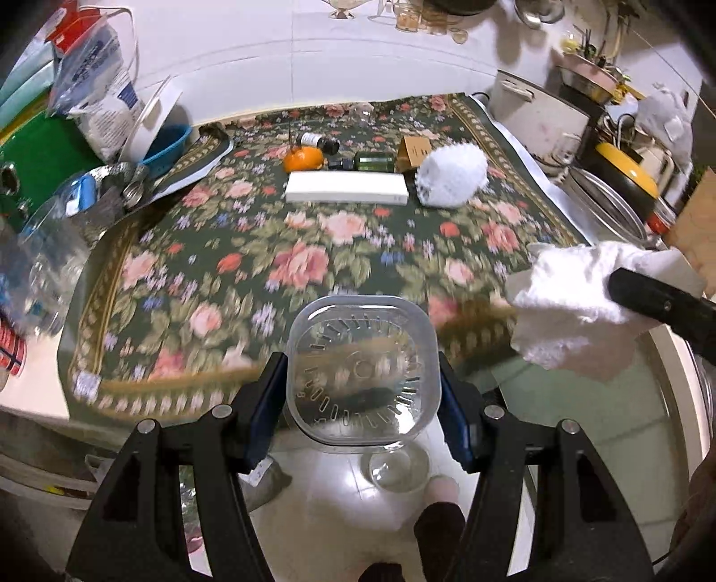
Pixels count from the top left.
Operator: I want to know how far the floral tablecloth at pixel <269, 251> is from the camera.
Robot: Depth: 26.2 centimeters.
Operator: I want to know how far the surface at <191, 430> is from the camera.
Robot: Depth: 6.2 centimeters.
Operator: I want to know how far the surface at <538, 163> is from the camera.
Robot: Depth: 42.5 centimeters.
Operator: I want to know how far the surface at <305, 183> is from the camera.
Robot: Depth: 30.8 centimeters.
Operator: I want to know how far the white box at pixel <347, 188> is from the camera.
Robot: Depth: 30.8 centimeters.
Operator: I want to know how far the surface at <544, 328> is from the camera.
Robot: Depth: 11.4 centimeters.
